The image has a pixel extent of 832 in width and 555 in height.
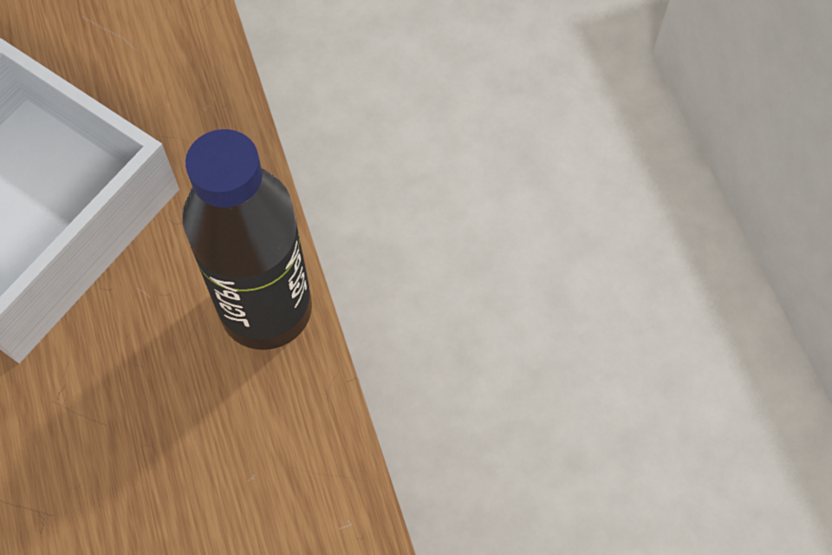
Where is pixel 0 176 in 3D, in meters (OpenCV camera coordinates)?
(-0.233, -0.057, 0.618)

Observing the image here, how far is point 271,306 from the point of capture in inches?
20.95

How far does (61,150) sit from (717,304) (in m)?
1.119

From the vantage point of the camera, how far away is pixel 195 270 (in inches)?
23.53

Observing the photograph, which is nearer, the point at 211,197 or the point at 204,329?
the point at 211,197

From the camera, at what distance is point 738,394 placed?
1493mm

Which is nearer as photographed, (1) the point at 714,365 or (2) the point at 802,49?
(2) the point at 802,49

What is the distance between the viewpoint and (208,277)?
1.675 ft

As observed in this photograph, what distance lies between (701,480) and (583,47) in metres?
0.701

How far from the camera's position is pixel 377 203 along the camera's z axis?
5.297ft

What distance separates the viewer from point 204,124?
2.090ft

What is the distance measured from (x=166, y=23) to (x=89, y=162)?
0.105m

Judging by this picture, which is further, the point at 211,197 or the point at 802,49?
the point at 802,49

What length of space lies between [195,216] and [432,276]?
43.19 inches

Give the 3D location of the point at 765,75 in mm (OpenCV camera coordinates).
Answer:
(443, -255, 1398)

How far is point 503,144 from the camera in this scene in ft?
5.440

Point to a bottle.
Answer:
(245,241)

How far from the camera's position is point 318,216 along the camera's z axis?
1605mm
